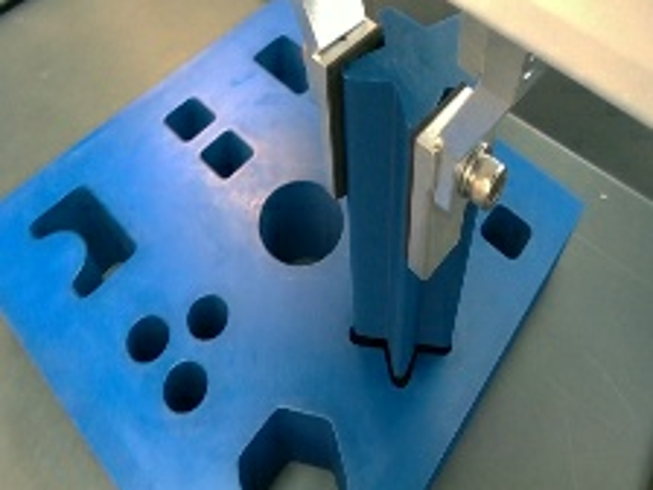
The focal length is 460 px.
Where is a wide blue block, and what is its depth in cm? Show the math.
Location: (179, 278)
Endpoints: (29, 183), (444, 455)
Apparent size = √((444 − 29)² + (455 − 183)²) = 496 px
Physical size ≈ 23.6 cm
Distance = focal length × physical size ÷ apparent size = 460 × 23.6 ÷ 496 = 21.9 cm
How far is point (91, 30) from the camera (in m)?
0.380
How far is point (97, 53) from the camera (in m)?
0.367
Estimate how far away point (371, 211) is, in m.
0.149
